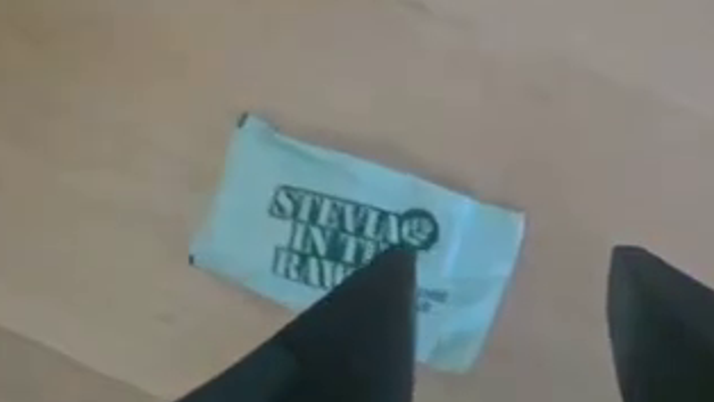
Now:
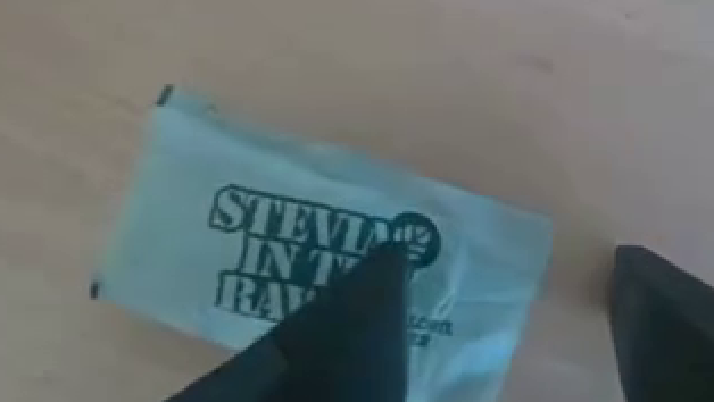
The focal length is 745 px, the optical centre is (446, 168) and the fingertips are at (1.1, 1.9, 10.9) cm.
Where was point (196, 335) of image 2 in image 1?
[261, 293]
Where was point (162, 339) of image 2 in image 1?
[239, 295]
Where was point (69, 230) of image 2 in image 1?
[176, 213]
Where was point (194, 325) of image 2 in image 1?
[259, 286]
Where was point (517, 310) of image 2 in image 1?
[497, 284]
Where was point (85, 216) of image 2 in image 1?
[187, 201]
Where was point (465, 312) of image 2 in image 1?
[457, 285]
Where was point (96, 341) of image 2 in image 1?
[196, 294]
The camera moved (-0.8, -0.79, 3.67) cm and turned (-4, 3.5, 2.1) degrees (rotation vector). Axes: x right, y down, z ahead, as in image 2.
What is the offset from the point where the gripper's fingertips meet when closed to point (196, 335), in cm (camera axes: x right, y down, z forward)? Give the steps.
Match in image 1: (261, 293)
Lens distortion: small
Without the rotation = (261, 293) rotated by (4, -3.5, -2.1) degrees = (218, 249)
Disparity in y = 249 − 335 = -86 px
Pixels from centre = 249 − 168 = 81 px
Depth = (focal length × move down − pixels from centre × move ahead) ÷ disparity = (745 × (-0.79) − 81 × 3.67) ÷ (-86) = (-588.55 − 297.27) ÷ (-86) = -885.82 ÷ (-86) = 10.3 cm
Right of the camera = (x − centre x) × depth ÷ focal length = (196 − 446) × 10.3 ÷ 745 = -3.5 cm
Down from the camera = (y − centre y) × depth ÷ focal length = (335 − 168) × 10.3 ÷ 745 = 2.3 cm
From the fingertips = (right, down, depth) − fingertips = (-3.5, 2.3, 10.3) − (1.1, 1.9, 10.9) = (-4.6, 0.4, -0.6) cm
Between the fingers? maybe
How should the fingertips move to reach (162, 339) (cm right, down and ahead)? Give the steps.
Match in image 1: (239, 295)
Lens distortion: small
Without the rotation = (239, 295) rotated by (4, -3.5, -2.1) degrees = (195, 252)
Disparity in y = 252 − 339 = -87 px
Pixels from centre = 252 − 168 = 84 px
Depth = (focal length × move down − pixels from centre × move ahead) ÷ disparity = (745 × (-0.79) − 84 × 3.67) ÷ (-87) = (-588.55 − 308.28) ÷ (-87) = -896.83 ÷ (-87) = 10.3 cm
Right of the camera = (x − centre x) × depth ÷ focal length = (162 − 446) × 10.3 ÷ 745 = -3.9 cm
Down from the camera = (y − centre y) × depth ÷ focal length = (339 − 168) × 10.3 ÷ 745 = 2.4 cm
From the fingertips = (right, down, depth) − fingertips = (-3.9, 2.4, 10.3) − (1.1, 1.9, 10.9) = (-5.0, 0.5, -0.6) cm
Between the fingers? no
